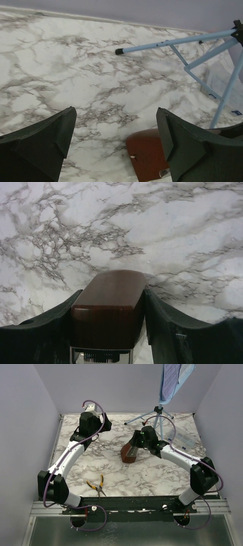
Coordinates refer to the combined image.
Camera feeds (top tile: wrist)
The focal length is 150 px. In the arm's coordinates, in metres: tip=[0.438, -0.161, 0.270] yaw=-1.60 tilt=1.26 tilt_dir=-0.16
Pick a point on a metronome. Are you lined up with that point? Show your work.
Metronome: at (146, 155)
Spot straight below the gripper: (81, 133)
Error right in the picture ≈ 0.131 m
Error up in the picture ≈ -0.047 m
Picture right, in the arm's axes = (cos(yaw), sin(yaw)) = (cos(-1.60), sin(-1.60)) = (-0.029, -1.000)
Picture up, in the arm's axes = (-sin(yaw), cos(yaw)) = (1.000, -0.029)
Move = error right × picture right + error up × picture up = 0.131 × (-0.029, -1.000) + (-0.047) × (1.000, -0.029) = (-0.051, -0.130) m
Target = tip + move = (0.438, -0.161) + (-0.051, -0.130) = (0.387, -0.291) m
Length of the move = √((-0.051)² + (-0.130)²) = 0.140 m
Lined up (within 0.02 m)? 0.140 ≥ 0.02, so no
